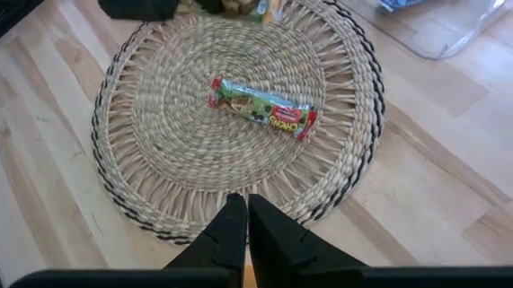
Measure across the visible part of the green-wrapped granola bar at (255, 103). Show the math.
Real span ≈ 12.4 cm
Opposite edges: (212, 87), (312, 125)
Span in pixels = sqrt((312 - 212)^2 + (125 - 87)^2) = 107 px
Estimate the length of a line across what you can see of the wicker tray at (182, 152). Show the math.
Real span ≈ 36.0 cm
Opposite edges: (94, 143), (382, 100)
Span in pixels = sqrt((382 - 94)^2 + (143 - 100)^2) = 291 px
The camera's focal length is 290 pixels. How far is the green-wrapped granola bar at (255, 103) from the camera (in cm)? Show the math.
Depth = focal length * real span / span in pixels = 290 * 12.4 / 107 = 33.6 cm
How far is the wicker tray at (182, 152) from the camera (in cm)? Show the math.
Depth = focal length * real span / span in pixels = 290 * 36.0 / 291 = 35.9 cm
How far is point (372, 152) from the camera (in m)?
0.301
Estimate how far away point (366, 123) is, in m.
0.310
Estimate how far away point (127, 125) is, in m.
0.396
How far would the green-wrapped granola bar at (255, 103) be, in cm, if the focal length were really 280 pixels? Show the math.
Depth = focal length * real span / span in pixels = 280 * 12.4 / 107 = 32.4 cm
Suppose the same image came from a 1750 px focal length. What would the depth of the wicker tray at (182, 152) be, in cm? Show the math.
Depth = focal length * real span / span in pixels = 1750 * 36.0 / 291 = 216.5 cm
